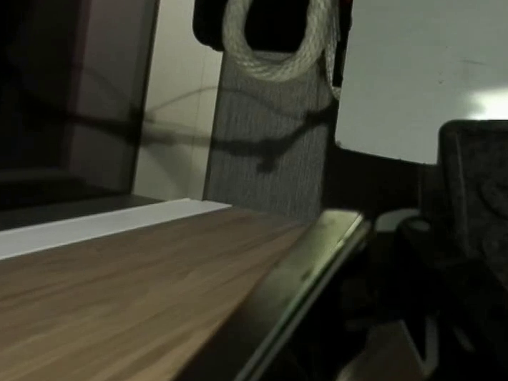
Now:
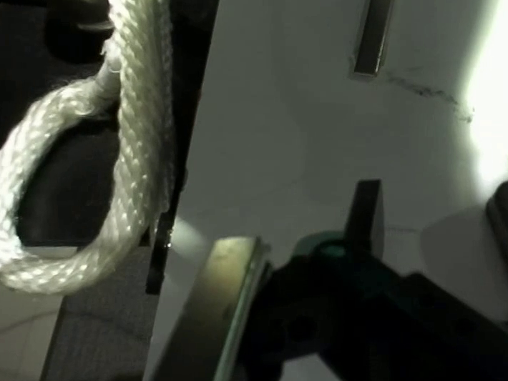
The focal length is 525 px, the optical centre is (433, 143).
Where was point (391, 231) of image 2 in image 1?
[469, 64]
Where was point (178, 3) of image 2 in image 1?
out of view
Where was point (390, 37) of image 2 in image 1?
out of view
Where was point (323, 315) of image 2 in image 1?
on the gripper
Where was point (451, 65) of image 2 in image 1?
out of view
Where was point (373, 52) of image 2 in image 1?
out of view
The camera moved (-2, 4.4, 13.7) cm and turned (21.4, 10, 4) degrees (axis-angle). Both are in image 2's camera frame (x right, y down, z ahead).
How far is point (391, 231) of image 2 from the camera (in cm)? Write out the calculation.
Match in image 1: (469, 64)
Lens distortion: small
With the camera's turn undone = (469, 64) rotated by (-21.4, -10, -4) degrees = (377, 264)
Disparity in y = 264 − 231 = 33 px
Pixels from centre = 264 − 143 = 121 px
Depth = (focal length × move down − pixels from centre × move ahead) / disparity = (525 × 4.4 − 121 × 13.7) / 33 = (2310 − 1657.7) / 33 = 652.3 / 33 = 19.8 cm
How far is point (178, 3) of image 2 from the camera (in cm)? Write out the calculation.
Match in image 1: out of view, so can't triangulate
Depth ≈ 25.7 cm
